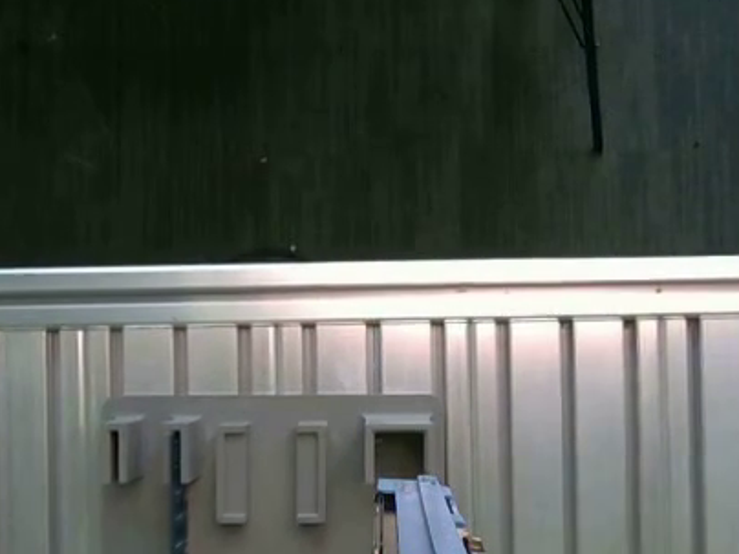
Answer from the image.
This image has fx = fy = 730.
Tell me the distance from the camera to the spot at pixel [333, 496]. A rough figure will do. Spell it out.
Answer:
forty-two centimetres
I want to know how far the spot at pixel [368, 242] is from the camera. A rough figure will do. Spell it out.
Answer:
one hundred twenty-seven centimetres
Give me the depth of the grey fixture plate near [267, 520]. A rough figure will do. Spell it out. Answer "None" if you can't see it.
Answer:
forty-two centimetres
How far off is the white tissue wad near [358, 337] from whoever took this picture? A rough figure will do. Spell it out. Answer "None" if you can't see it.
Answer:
None
